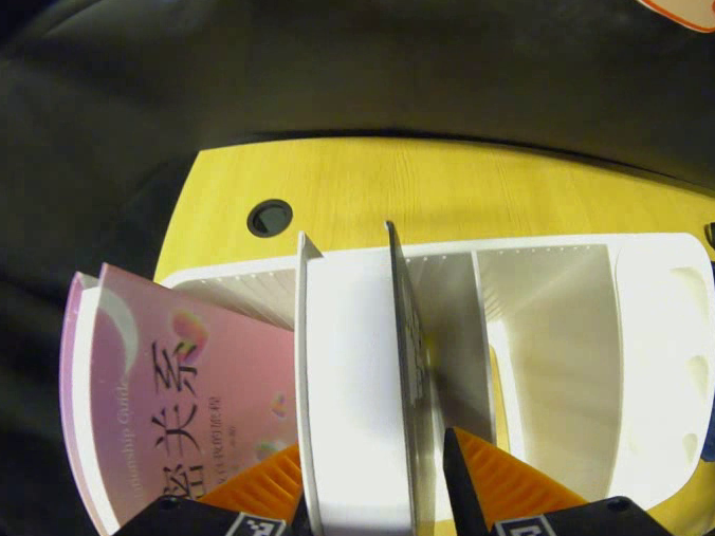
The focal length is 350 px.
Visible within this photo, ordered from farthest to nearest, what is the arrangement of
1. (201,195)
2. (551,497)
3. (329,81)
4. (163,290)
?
(201,195) → (329,81) → (163,290) → (551,497)

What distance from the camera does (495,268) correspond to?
18.3 centimetres

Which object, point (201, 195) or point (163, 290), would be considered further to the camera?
point (201, 195)

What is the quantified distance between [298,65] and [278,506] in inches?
14.24

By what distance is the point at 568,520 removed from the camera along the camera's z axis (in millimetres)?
48

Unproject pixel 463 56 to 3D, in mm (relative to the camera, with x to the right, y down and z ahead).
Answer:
(88, -223, 242)

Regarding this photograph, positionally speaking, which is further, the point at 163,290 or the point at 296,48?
the point at 296,48

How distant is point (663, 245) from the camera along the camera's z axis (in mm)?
156

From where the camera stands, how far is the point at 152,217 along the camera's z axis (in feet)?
1.497

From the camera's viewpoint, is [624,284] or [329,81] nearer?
[624,284]

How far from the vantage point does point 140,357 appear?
0.345 feet

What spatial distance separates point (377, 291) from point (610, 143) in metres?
0.432

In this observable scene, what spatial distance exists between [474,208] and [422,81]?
0.172m

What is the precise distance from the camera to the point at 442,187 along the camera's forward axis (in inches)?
14.95

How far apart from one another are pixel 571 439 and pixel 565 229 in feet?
0.884

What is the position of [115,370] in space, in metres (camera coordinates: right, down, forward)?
(-0.087, 0.038, 0.092)

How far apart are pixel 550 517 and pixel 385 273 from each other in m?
0.098

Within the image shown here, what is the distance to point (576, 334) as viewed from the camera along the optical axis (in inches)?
7.66

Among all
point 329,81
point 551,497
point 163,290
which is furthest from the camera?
point 329,81

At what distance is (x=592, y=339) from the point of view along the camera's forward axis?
0.174 metres

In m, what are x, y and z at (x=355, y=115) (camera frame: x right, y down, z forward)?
(-0.007, -0.207, 0.369)

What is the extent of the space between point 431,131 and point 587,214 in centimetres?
23.1

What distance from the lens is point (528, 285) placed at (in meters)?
0.221
